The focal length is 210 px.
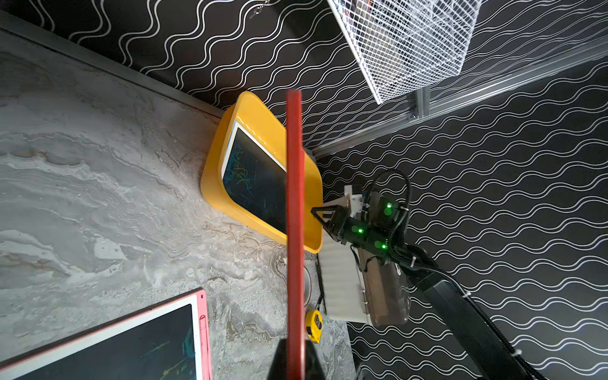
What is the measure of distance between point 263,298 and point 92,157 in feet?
1.168

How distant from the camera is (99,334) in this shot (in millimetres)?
227

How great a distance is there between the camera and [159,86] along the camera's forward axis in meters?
0.325

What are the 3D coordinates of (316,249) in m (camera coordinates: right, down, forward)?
(0.043, 0.164, 0.539)

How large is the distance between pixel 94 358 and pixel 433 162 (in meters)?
0.823

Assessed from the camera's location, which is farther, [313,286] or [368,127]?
[368,127]

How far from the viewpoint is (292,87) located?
48.0cm

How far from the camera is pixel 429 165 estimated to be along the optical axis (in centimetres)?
68.4

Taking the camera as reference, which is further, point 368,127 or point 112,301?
point 368,127

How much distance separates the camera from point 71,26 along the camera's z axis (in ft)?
0.872

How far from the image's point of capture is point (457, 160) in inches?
25.61

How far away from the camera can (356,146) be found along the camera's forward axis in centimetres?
80.8

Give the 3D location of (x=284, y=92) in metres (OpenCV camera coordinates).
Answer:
(-0.035, -0.190, 0.490)

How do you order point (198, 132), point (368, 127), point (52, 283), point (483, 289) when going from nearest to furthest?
point (52, 283), point (198, 132), point (483, 289), point (368, 127)

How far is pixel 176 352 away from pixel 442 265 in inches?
27.34

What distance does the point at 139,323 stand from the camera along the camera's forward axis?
25.7 centimetres

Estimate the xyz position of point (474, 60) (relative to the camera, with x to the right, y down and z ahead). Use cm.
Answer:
(41.9, -26.8, 50.6)

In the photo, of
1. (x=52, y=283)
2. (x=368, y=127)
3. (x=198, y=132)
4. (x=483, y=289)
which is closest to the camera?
(x=52, y=283)

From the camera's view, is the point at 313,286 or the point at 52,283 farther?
the point at 313,286

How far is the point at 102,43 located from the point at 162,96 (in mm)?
100

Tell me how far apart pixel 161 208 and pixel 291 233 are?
0.957ft

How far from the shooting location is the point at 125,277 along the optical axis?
0.825ft

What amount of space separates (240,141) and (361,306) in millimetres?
516
